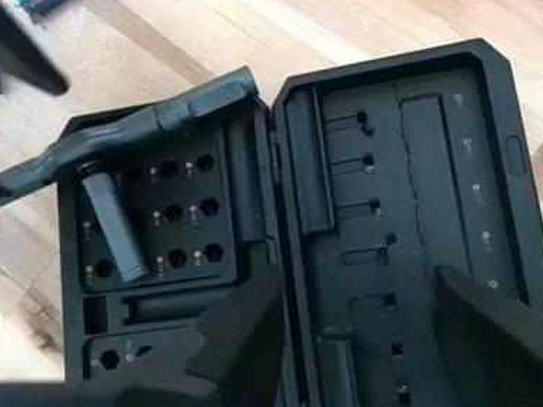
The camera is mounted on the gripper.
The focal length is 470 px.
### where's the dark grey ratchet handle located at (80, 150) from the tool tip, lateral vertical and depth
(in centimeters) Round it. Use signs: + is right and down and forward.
-10, -2, +8

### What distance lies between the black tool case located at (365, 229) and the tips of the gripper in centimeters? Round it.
7

